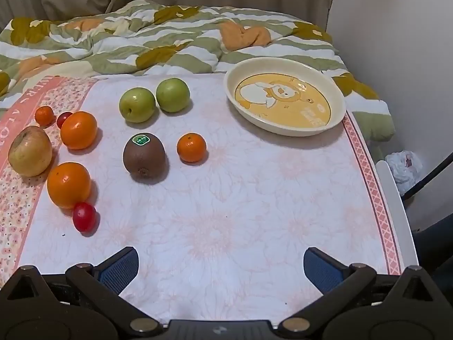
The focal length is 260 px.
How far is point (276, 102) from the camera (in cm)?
40.4
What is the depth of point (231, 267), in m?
0.26
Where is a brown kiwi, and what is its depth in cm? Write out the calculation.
Position in the image: (144, 158)
Edges: (144, 132), (144, 178)
Span in the image = 178 - 132 = 46 px
Real span ~ 5.6 cm
Depth = focal length * real span / span in the image = 260 * 5.6 / 46 = 31.7 cm
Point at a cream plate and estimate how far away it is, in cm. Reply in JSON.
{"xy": [285, 97], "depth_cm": 41.4}
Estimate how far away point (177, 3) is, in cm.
124.0
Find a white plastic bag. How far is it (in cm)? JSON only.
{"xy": [405, 166], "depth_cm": 69.0}
